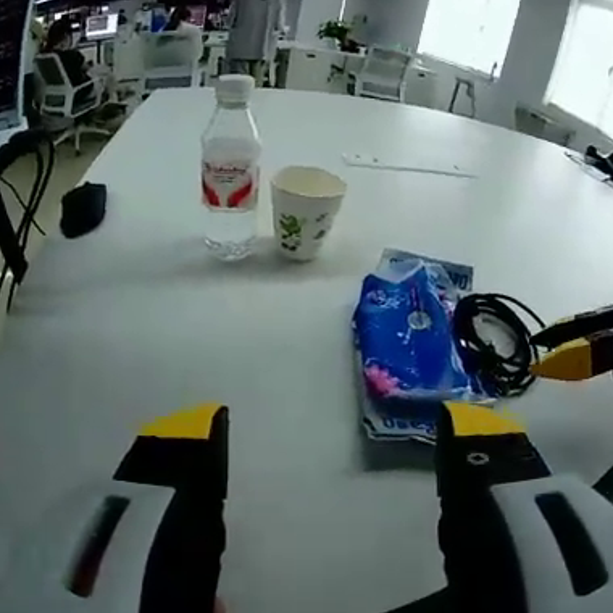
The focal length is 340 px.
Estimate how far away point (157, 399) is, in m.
0.20
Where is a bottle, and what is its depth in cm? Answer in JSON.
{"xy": [231, 147], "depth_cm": 25.9}
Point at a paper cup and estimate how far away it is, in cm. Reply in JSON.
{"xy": [299, 200], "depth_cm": 29.7}
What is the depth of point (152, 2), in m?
2.15
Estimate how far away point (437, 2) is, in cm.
349.2
